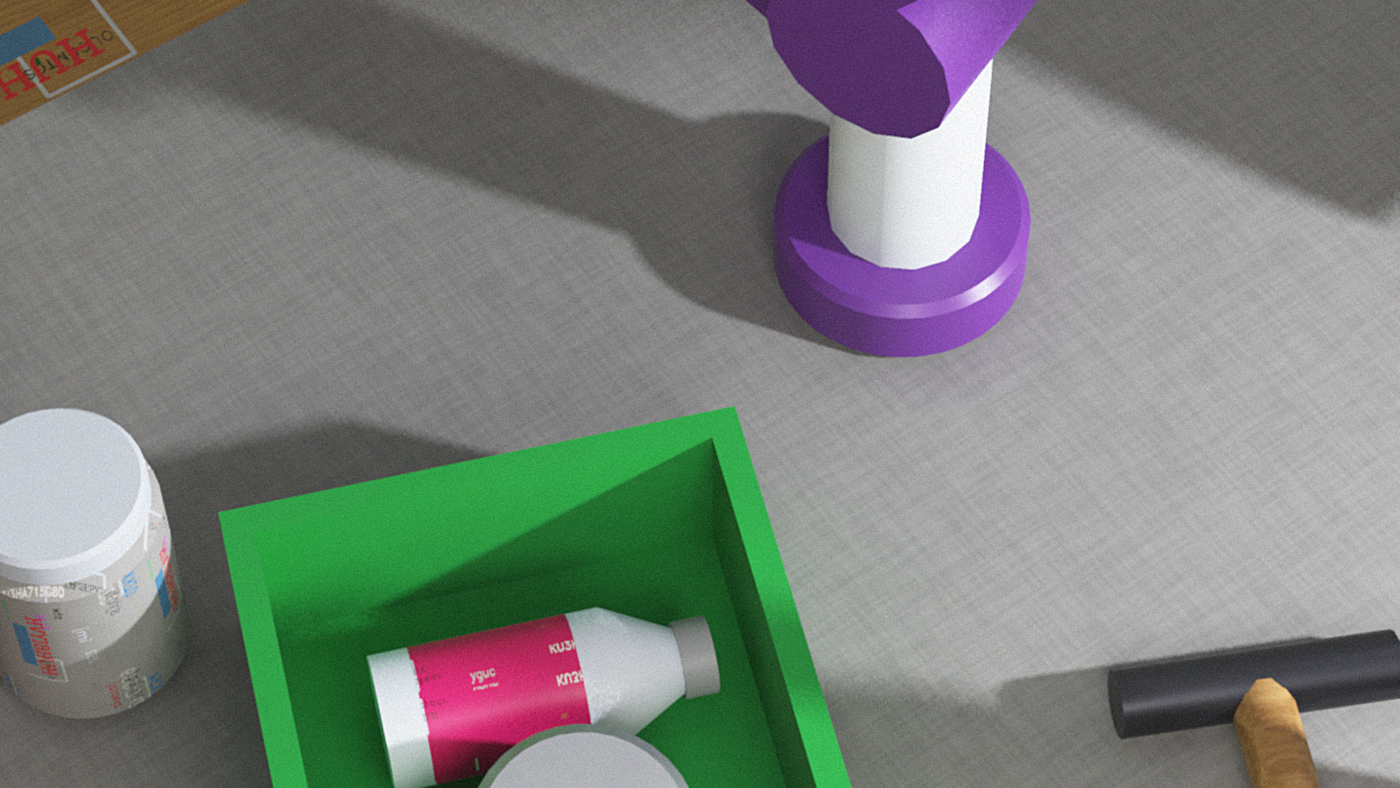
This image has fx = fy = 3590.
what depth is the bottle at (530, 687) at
1.33 meters

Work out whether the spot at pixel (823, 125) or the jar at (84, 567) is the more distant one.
the spot at pixel (823, 125)

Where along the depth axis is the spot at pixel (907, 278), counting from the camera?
1.46 meters

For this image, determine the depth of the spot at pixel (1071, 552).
1.42 meters

